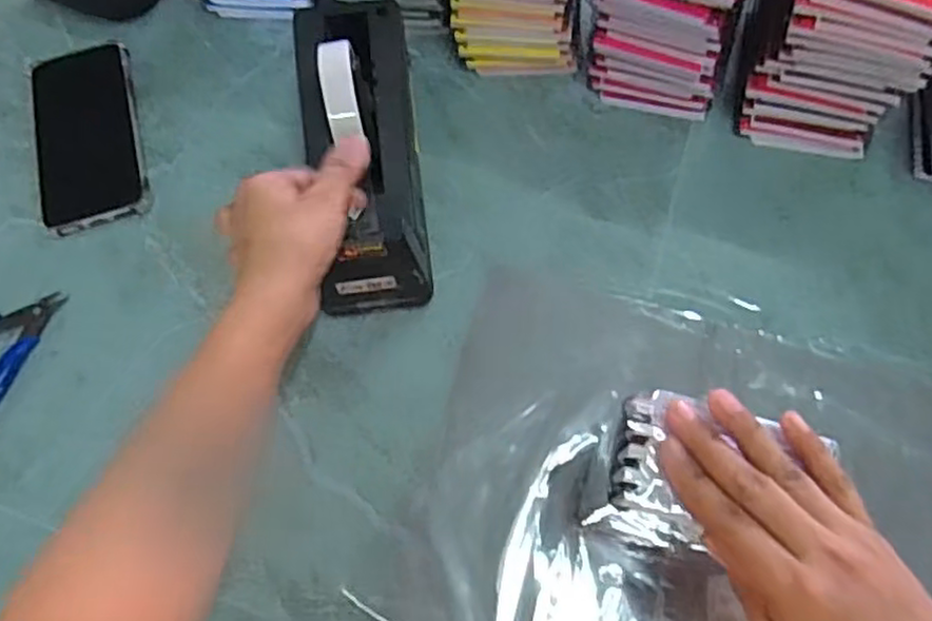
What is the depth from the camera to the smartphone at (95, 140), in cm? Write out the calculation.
Edge pixels: (70, 52), (96, 225)
Actual size parallel to the image plane ≈ 13.8 cm
Size in pixels = √((96 − 70)² + (225 − 52)²) = 175 px
Focal length ≈ 720 px
Depth = focal length × actual size ÷ size in pixels = 720 × 13.8 ÷ 175 = 56.8 cm
